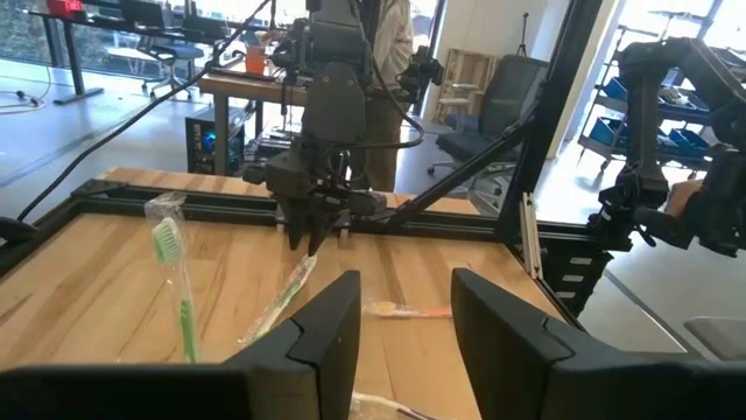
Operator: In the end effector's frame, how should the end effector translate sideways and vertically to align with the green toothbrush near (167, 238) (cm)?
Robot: left 14.8 centimetres; down 4.4 centimetres
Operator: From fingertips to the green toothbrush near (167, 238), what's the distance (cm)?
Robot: around 20.1 centimetres
